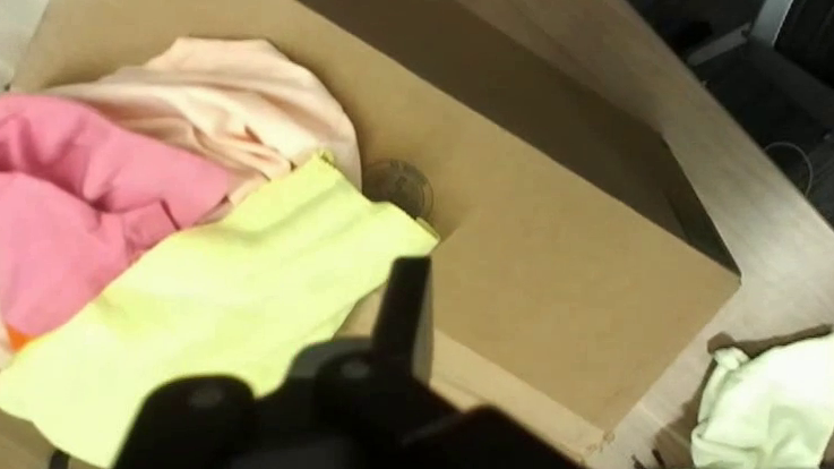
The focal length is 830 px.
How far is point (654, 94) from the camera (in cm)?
80.3
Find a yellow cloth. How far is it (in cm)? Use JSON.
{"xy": [242, 290], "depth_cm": 47.7}
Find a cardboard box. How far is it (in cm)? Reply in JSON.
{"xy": [584, 279], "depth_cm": 56.6}
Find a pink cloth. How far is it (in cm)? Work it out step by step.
Position in the image: (82, 190)
Edges: (2, 96), (129, 264)
Size in pixels = sqrt((129 - 2)^2 + (264 - 96)^2) = 211 px
True size: about 11.3 cm
Distance = focal length * true size / size in pixels = 830 * 11.3 / 211 = 44.5 cm
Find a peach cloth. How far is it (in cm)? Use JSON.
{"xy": [222, 100], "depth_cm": 46.5}
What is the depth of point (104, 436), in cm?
51.3
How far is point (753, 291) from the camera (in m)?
0.896
